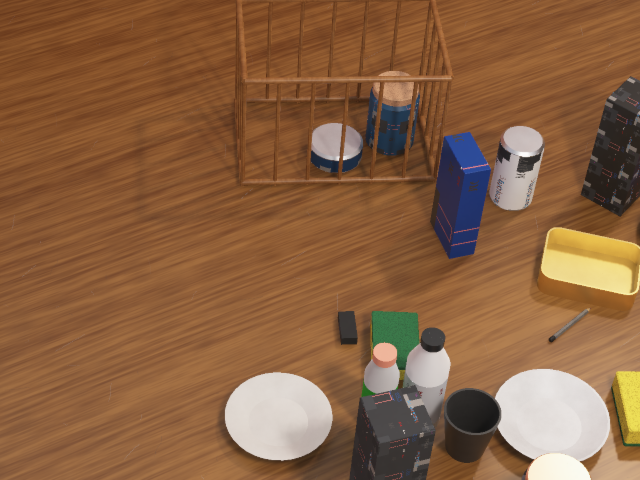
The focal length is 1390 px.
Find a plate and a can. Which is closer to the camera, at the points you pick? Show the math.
Plate: at (278, 416), depth ≈ 183.4 cm
Can: at (516, 168), depth ≈ 205.7 cm
Comparison: 183.4 < 205.7
Closer: plate
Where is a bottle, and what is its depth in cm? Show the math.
Location: (429, 371)
Edge pixels: (405, 371), (446, 380)
Span in the image = √((446 - 405)² + (380 - 371)²) = 42 px
Physical span ≈ 5.3 cm
Depth = focal length × physical span / span in the image = 1390 × 5.3 / 42 = 175.4 cm
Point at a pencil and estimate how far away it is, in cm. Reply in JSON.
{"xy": [568, 325], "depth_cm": 196.6}
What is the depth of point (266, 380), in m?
1.859
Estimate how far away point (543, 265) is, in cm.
204.8
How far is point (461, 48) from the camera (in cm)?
239.0
